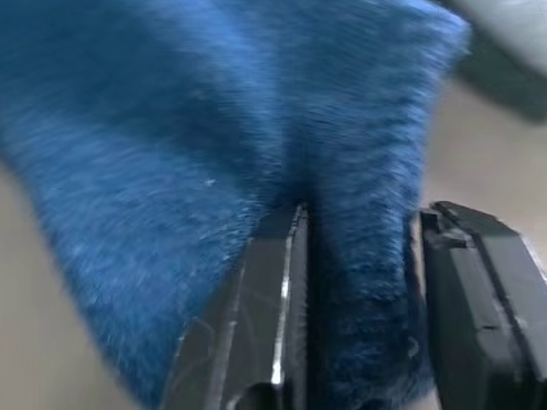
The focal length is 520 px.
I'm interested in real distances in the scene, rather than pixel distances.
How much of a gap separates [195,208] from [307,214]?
2.0 centimetres

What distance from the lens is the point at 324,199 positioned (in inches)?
3.57

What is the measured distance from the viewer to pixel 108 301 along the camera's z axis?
9.0cm

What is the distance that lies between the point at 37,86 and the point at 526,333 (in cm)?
9.8

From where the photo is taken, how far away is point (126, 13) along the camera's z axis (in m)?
0.103

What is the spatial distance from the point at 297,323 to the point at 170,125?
0.166 ft

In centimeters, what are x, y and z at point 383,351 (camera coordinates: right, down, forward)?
(1.7, 2.3, 8.2)

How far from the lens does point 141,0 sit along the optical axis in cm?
10.2

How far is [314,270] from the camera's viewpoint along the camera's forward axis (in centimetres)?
9.0

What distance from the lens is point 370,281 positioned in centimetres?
8.3

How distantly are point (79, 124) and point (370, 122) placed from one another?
0.056m

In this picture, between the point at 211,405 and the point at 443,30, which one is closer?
the point at 211,405

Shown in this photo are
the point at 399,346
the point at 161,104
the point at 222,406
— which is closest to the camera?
the point at 222,406

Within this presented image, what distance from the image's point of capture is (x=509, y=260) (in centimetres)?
6.9

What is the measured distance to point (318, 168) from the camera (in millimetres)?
93

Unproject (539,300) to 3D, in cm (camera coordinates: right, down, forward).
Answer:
(3.3, 1.2, 6.3)

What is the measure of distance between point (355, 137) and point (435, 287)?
0.029 meters

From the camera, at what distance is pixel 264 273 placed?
0.237ft

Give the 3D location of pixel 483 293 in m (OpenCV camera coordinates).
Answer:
(0.027, 0.011, 0.065)

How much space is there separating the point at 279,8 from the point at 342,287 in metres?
0.057

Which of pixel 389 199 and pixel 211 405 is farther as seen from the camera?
pixel 389 199

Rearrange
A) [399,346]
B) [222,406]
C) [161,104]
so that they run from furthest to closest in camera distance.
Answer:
[161,104] → [399,346] → [222,406]

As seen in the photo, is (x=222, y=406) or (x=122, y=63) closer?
(x=222, y=406)
